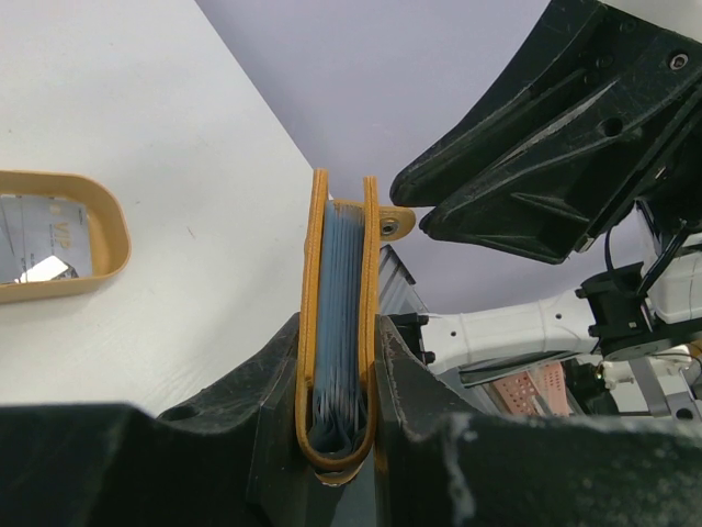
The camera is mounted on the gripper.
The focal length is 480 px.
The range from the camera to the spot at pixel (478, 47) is 0.676 m.
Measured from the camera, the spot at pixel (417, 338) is 0.547 m away.
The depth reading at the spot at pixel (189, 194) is 0.583 m.
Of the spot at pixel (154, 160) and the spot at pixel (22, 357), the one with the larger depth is the spot at pixel (154, 160).
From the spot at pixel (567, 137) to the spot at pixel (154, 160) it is 0.500 m.
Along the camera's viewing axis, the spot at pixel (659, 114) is 0.185 m out.
